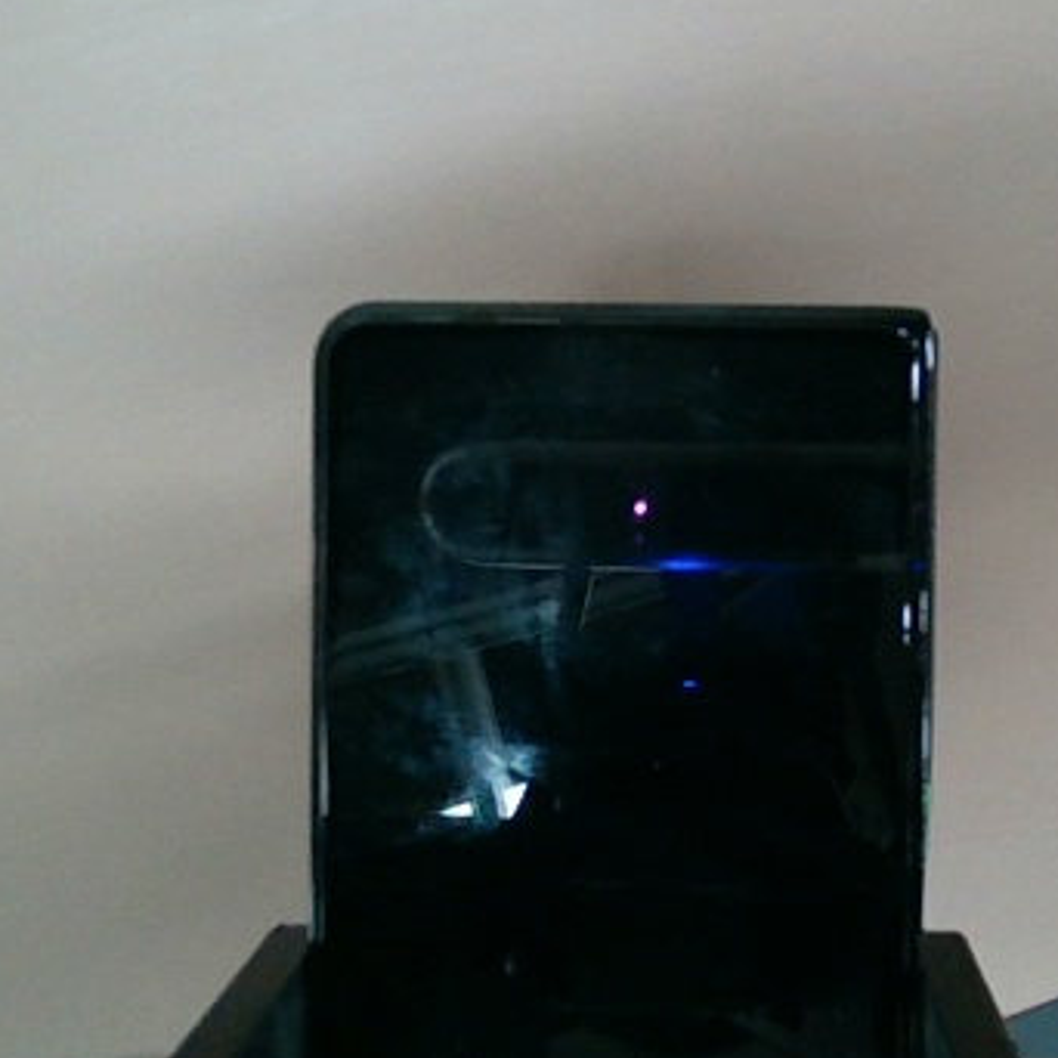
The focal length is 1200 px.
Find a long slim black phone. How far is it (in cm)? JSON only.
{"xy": [626, 638], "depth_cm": 13.1}
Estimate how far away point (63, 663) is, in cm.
27.5
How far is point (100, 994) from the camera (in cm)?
30.7
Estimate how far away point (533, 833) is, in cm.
13.3
